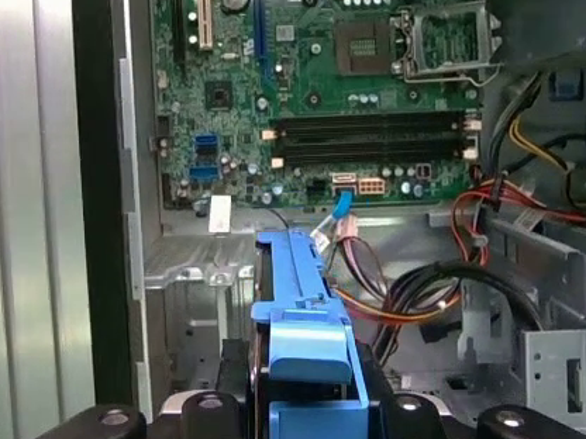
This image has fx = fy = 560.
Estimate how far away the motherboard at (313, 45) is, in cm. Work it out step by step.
True span ≈ 24.6 cm
Endpoints: (154, 50), (491, 40)
Span in the image = √((491 − 154)² + (50 − 40)²) = 337 px
Depth = focal length × true span ÷ span in the image = 560 × 24.6 ÷ 337 = 40.9 cm
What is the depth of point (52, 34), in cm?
44.7
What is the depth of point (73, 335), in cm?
45.5
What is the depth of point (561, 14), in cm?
30.8
